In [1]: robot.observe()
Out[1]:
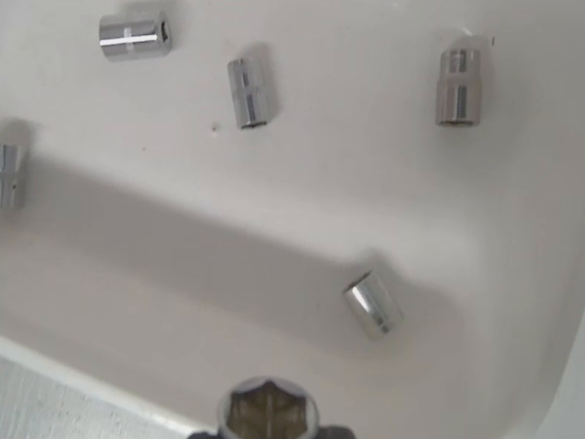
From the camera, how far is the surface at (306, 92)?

It's roughly 20cm from the lens.

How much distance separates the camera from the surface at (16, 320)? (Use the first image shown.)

That's 15cm.

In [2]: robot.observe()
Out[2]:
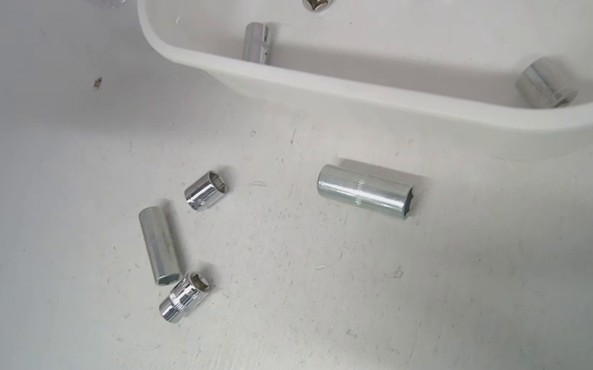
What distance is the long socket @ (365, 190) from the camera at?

That's 18cm.

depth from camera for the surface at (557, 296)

That's 15cm.

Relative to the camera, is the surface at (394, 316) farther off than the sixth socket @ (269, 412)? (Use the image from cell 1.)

yes

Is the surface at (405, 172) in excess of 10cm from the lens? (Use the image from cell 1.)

yes

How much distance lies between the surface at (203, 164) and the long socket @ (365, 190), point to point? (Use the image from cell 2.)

Around 11cm, point to point.

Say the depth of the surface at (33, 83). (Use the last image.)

It's 34cm away.

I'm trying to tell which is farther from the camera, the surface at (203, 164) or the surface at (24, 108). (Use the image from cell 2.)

The surface at (24, 108), I'd say.

